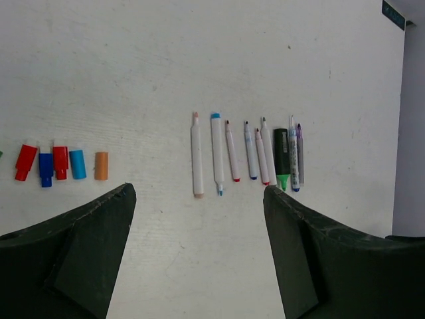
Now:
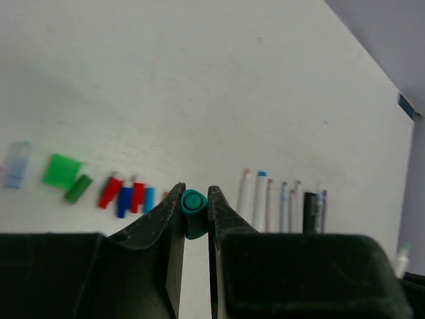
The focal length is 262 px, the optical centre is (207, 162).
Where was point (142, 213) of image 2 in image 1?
[74, 179]
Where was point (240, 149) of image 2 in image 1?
[183, 92]
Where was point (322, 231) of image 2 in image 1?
[300, 168]
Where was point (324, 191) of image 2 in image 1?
[298, 125]
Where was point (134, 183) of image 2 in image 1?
[53, 148]
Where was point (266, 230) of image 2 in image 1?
[232, 176]
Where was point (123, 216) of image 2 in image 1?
[49, 185]
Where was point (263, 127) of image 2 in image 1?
[209, 63]
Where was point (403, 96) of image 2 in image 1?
[388, 2]
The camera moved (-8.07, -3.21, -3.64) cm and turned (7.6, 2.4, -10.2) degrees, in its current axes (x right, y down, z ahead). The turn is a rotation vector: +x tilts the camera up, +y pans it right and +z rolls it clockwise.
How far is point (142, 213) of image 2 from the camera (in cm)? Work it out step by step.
Match in image 1: (74, 179)
Lens distortion: small
Corrected for the turn = (74, 179) rotated by (-7.6, -2.4, 10.2) degrees = (54, 189)
Shift in x = 54 − 142 = -88 px
Pixels from centre = 54 − 207 = -153 px
Depth = (focal length × move right − pixels from centre × move ahead) ÷ shift = (262 × (-8.07) − (-153) × (-3.64)) ÷ (-88) = (-2114.34 − 556.92) ÷ (-88) = -2671.26 ÷ (-88) = 30.4 cm
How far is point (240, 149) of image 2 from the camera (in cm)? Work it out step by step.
Match in image 1: (183, 92)
Lens distortion: small
Corrected for the turn = (183, 92) rotated by (-7.6, -2.4, 10.2) degrees = (182, 124)
Shift in x = 182 − 240 = -58 px
Pixels from centre = 182 − 207 = -25 px
Depth = (focal length × move right − pixels from centre × move ahead) ÷ shift = (262 × (-8.07) − (-25) × (-3.64)) ÷ (-58) = (-2114.34 − 91) ÷ (-58) = -2205.34 ÷ (-58) = 38.0 cm
